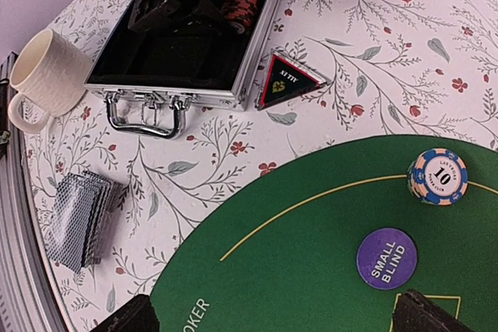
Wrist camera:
To be in line with the case handle at (179, 106), the fingertips should slide 8.4 cm left.
Straight-line range from the fingertips to the purple disc: 13.5 cm.
The axial distance from the jaws to the case handle at (179, 106) is 18.5 cm.
The up/down offset of the case handle at (179, 106) from the tool axis, in the tool frame, is 2.9 cm up.
